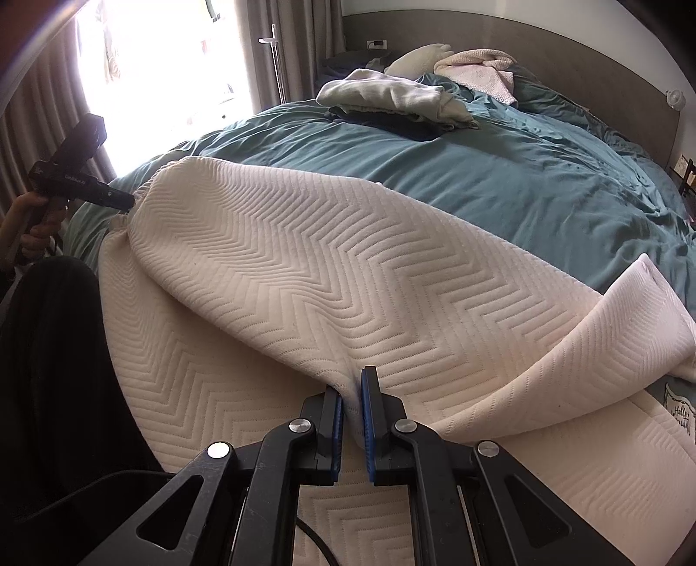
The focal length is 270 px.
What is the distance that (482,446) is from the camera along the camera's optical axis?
2.60 inches

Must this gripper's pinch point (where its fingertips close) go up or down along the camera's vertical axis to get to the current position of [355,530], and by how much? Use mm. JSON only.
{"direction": "down", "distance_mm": 69}

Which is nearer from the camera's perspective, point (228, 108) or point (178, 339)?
point (178, 339)

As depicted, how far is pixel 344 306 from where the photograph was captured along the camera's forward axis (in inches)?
5.79

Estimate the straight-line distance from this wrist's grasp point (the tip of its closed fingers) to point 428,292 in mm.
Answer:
62

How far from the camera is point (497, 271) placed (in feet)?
0.494

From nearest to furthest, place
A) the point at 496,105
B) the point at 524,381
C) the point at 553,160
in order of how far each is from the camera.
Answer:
the point at 524,381, the point at 553,160, the point at 496,105

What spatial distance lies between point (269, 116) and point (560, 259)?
0.588 meters

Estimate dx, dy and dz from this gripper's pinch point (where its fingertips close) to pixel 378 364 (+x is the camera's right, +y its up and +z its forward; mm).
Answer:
(11, 6, 0)

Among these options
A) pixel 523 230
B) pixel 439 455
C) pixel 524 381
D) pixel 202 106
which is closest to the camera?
pixel 439 455

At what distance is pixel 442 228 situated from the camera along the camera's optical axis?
0.529ft

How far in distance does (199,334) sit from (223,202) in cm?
12.5

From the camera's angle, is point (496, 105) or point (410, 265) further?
point (496, 105)

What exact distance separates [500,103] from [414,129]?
67.0 cm

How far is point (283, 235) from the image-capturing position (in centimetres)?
17.9

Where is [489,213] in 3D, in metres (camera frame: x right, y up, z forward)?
(0.151, 0.098, 0.260)

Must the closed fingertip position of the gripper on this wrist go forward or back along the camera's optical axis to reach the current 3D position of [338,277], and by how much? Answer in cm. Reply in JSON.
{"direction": "forward", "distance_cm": 2.8}

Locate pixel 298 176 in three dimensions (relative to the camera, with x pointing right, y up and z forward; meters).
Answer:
(-0.044, 0.102, 0.197)

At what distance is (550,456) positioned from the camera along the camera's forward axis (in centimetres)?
10.8

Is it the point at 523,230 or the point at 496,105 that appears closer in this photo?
the point at 523,230

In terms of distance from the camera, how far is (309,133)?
410mm

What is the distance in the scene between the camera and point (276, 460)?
0.205ft

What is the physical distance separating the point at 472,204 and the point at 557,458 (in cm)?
26.4

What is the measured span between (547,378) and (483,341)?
4.3cm

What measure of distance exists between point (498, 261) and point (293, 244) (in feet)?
0.441

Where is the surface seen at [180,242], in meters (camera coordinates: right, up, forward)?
(-0.143, 0.050, 0.185)

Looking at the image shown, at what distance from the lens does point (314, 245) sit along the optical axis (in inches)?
6.71
